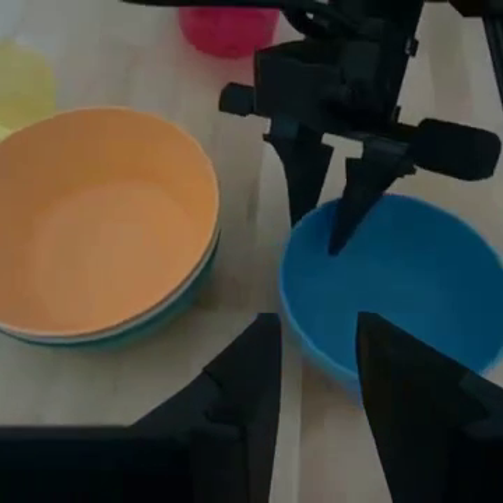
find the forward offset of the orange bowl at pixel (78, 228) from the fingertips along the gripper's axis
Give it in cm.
22.5
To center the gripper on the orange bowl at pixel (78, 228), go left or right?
left
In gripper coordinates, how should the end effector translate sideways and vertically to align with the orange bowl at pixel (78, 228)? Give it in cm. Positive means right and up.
(-16.2, -4.0)
